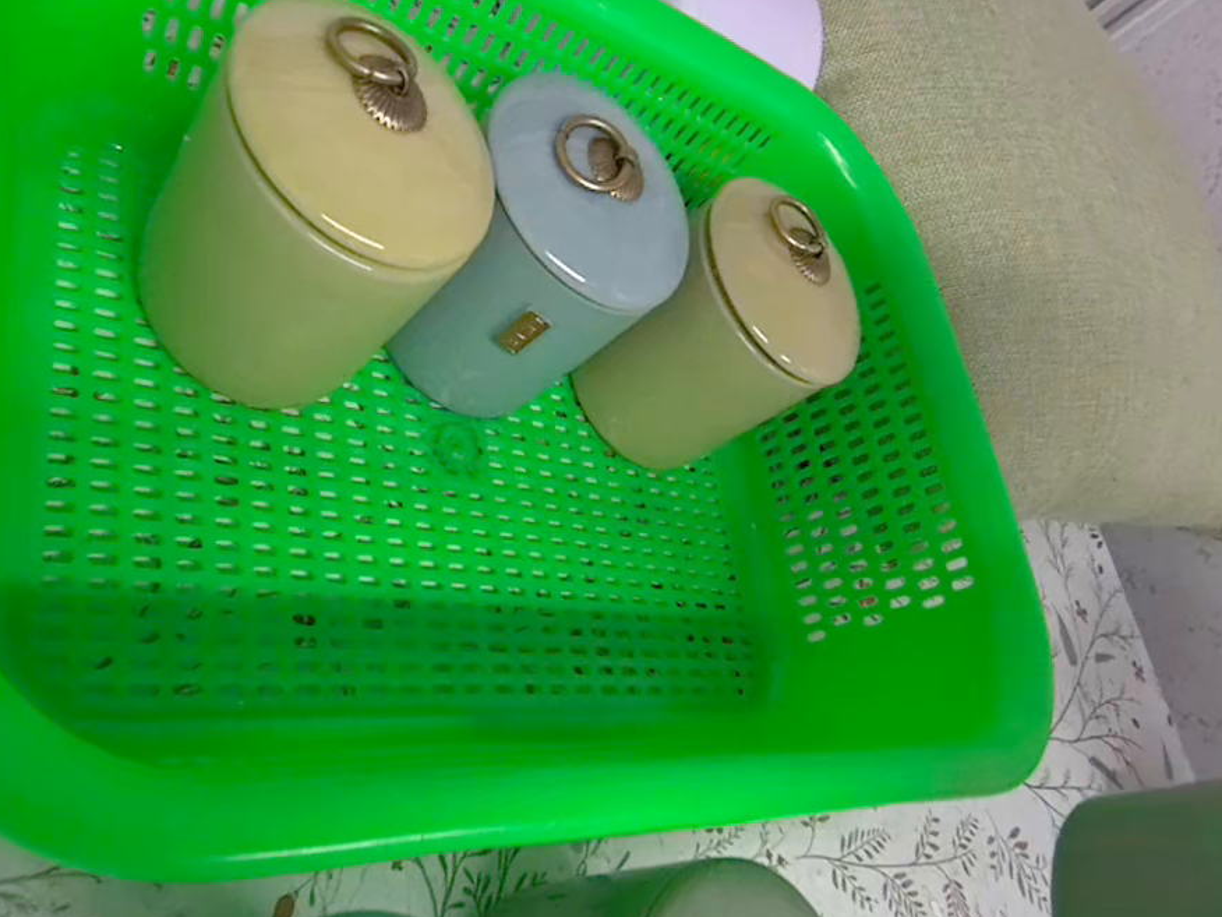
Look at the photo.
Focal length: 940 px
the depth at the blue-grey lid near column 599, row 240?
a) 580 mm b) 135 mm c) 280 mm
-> c
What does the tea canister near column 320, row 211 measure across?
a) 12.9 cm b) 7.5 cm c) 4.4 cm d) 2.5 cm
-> b
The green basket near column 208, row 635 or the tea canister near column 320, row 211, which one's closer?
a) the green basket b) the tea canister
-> b
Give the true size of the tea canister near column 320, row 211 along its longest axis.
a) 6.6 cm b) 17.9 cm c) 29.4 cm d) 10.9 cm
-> d
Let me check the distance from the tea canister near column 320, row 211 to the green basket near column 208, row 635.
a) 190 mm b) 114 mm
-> b
